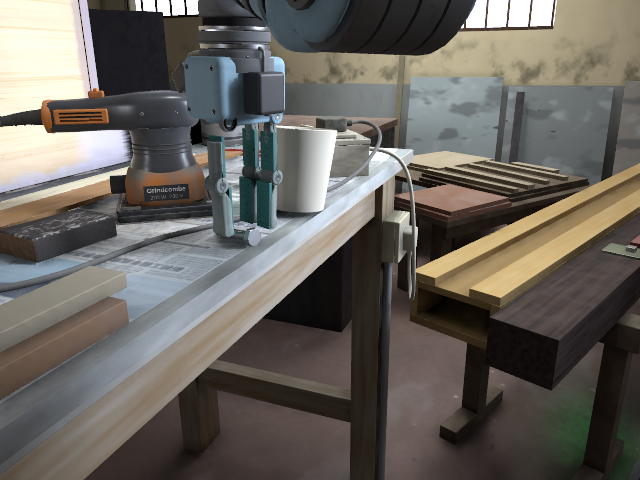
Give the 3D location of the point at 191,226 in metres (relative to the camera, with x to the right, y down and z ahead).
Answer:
(-0.144, -0.015, 0.605)

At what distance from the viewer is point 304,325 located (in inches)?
82.05

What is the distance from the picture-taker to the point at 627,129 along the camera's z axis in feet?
11.020

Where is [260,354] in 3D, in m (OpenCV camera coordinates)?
(-0.208, 0.399, 1.886)

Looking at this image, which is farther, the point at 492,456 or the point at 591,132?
the point at 591,132

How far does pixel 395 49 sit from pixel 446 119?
364.7 centimetres

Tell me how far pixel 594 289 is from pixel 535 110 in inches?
108.86

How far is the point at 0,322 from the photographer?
321 mm

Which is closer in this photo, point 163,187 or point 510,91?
point 163,187

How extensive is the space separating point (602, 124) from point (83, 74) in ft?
11.035

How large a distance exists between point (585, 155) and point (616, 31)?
0.755 m

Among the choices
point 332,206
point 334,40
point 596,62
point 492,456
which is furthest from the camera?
point 596,62

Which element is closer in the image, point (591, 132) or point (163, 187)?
point (163, 187)

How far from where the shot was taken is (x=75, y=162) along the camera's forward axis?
2.907ft

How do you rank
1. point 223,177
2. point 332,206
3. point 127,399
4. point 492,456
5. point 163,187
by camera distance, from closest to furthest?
point 127,399 < point 223,177 < point 163,187 < point 332,206 < point 492,456

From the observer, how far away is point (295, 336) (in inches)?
78.98

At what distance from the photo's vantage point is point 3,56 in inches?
29.48

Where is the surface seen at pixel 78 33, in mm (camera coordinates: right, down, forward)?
(-385, -329, 863)

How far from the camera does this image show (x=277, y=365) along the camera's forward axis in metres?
1.817

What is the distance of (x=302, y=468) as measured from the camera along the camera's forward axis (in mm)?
1359

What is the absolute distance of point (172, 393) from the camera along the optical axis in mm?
479

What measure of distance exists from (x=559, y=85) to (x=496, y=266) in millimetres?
2762

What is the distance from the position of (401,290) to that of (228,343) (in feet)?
6.205
